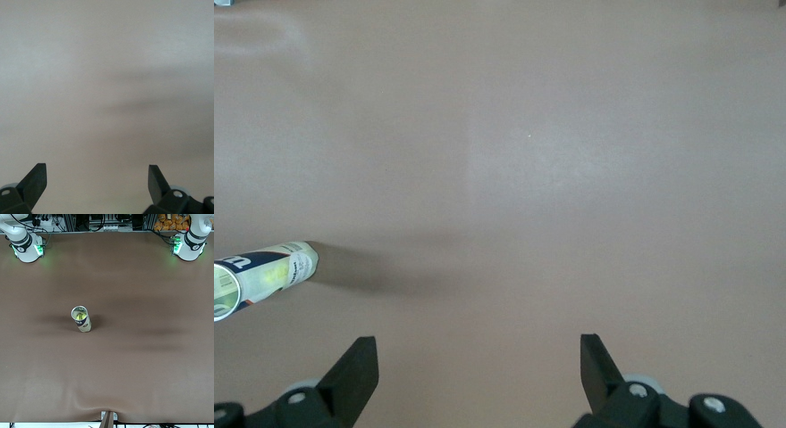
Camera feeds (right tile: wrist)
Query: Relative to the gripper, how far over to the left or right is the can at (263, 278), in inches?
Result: Left: 12.6 in.
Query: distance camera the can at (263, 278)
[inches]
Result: 18.7 in.
